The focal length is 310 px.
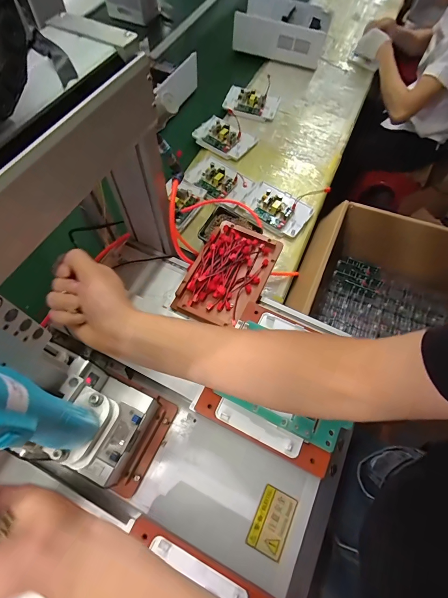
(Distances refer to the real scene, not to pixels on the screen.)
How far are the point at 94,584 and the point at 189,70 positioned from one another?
1.337m

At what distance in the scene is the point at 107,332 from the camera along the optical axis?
334 millimetres

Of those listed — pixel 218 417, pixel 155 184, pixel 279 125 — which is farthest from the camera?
pixel 279 125

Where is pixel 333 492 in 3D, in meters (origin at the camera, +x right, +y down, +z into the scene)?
(0.167, 0.294, 0.467)

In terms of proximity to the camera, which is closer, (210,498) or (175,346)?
(175,346)

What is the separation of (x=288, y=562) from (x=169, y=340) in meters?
0.357

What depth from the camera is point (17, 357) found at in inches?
9.01

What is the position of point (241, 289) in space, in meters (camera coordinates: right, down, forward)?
(0.034, -0.018, 0.605)

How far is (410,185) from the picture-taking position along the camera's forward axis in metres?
1.387

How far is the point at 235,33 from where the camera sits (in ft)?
3.926

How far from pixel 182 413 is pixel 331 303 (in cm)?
59.7

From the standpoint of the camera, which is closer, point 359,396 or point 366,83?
point 359,396

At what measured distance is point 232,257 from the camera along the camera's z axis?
24.15 inches

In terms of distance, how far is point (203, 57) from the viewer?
4.273 ft

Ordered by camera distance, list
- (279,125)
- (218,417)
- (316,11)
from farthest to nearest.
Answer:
(316,11) → (279,125) → (218,417)

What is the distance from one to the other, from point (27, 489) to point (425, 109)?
4.889 feet

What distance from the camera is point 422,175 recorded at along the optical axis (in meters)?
1.336

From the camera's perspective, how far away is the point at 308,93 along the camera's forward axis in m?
1.123

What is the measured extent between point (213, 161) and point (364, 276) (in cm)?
57.0

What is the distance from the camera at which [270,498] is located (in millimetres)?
456

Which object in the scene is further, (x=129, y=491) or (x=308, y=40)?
(x=308, y=40)

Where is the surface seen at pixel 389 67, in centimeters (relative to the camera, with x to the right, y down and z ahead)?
(58.9, -82.1, 108.7)

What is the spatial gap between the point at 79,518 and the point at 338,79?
1532 mm
